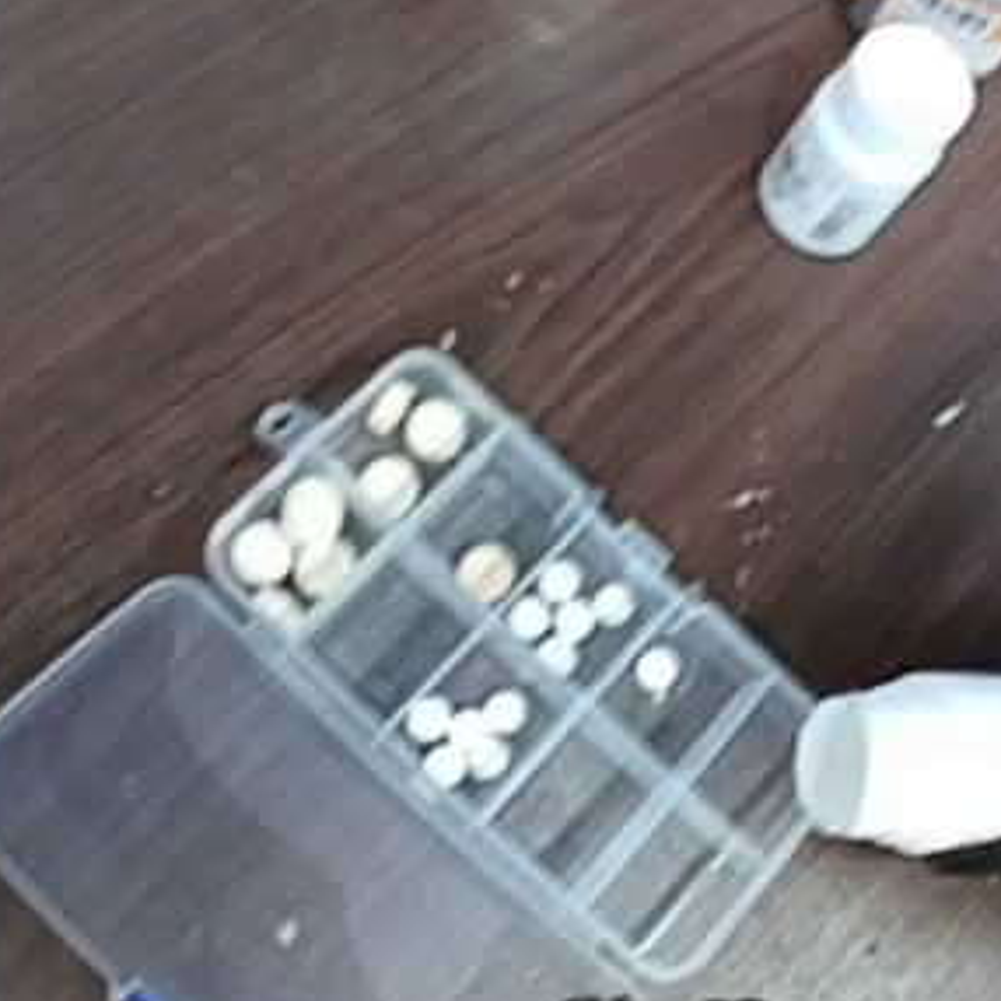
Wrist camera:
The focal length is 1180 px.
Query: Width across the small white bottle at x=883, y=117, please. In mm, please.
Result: 32
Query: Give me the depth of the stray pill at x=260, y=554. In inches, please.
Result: 8.9
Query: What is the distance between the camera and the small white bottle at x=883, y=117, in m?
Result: 0.248
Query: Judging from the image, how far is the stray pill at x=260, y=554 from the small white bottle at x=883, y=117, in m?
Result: 0.161
